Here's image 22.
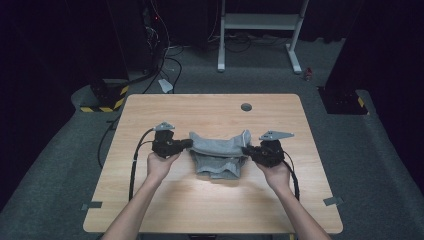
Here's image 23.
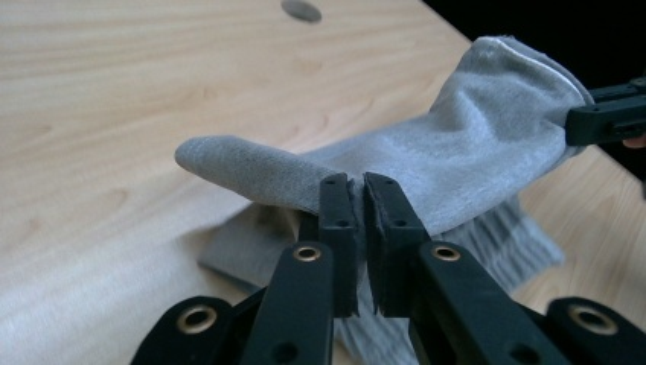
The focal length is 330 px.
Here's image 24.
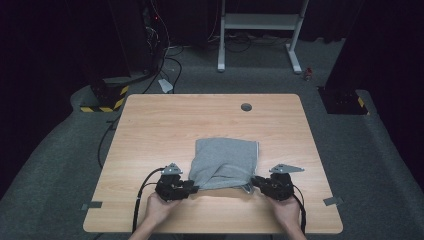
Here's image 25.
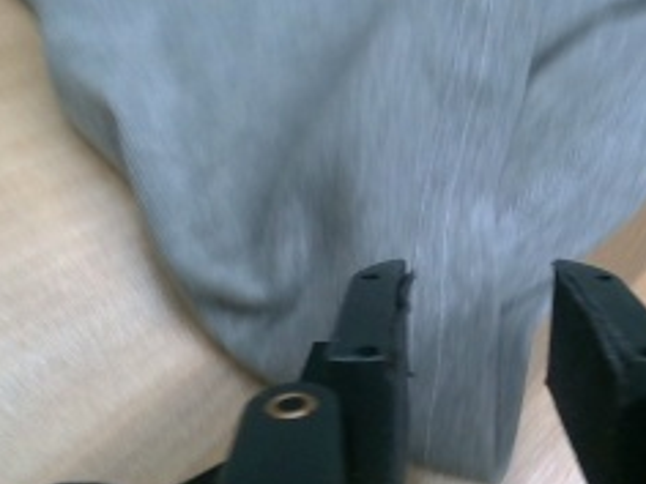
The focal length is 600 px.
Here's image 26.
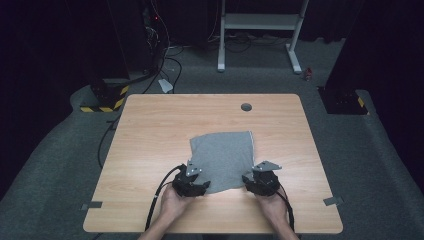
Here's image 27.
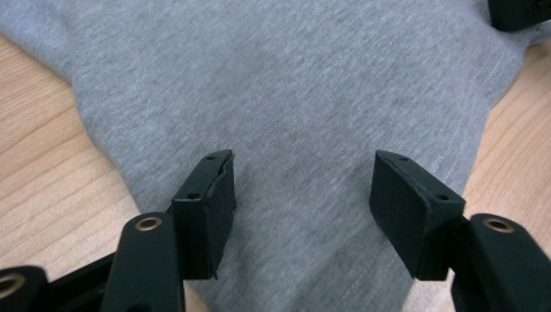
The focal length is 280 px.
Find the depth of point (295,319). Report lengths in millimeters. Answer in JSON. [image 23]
{"estimate_mm": 53}
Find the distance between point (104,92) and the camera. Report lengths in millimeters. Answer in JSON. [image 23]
{"estimate_mm": 232}
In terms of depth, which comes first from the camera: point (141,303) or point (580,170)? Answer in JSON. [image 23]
{"estimate": "point (141,303)"}
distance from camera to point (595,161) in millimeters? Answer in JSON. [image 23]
{"estimate_mm": 414}
